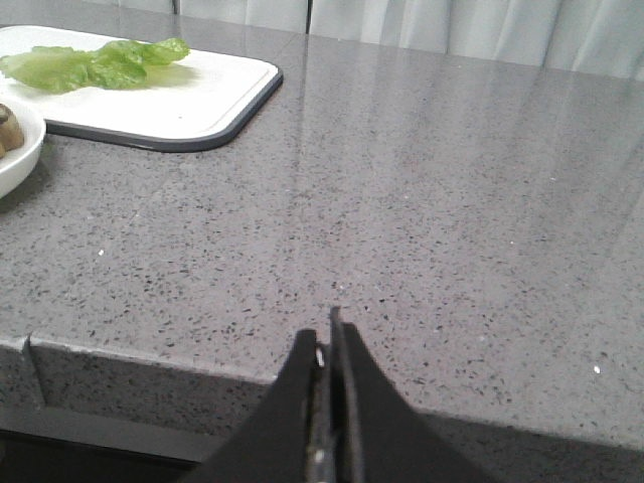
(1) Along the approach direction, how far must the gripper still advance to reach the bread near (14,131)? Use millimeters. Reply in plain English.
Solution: The remaining forward travel before the fingers are even with the bread near (14,131) is 207 mm.
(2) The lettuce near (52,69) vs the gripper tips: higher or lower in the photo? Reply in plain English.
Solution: The lettuce near (52,69) is higher in the photo.
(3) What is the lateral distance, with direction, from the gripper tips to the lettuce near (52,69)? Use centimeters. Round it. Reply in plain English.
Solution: Measured left/right from the fingertips, the lettuce near (52,69) sits 21 cm to the left.
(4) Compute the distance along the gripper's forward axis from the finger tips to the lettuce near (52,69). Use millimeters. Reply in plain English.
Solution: The remaining forward travel before the fingers are even with the lettuce near (52,69) is 308 mm.
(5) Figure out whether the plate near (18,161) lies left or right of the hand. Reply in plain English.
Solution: The plate near (18,161) lies to the gripper's left.
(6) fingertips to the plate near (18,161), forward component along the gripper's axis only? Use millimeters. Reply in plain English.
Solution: The axial distance from the jaws to the plate near (18,161) is 156 mm.
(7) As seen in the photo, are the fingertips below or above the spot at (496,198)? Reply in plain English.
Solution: The fingertips appear below the spot at (496,198) in the photo.
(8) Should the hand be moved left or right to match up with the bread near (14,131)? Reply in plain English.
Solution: To center on the bread near (14,131), the arm must translate left.
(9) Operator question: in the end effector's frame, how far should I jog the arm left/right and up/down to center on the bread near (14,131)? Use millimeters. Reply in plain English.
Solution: The alignment correction needed for the bread near (14,131) in the gripper's frame is 190 mm to the left and 20 mm up.
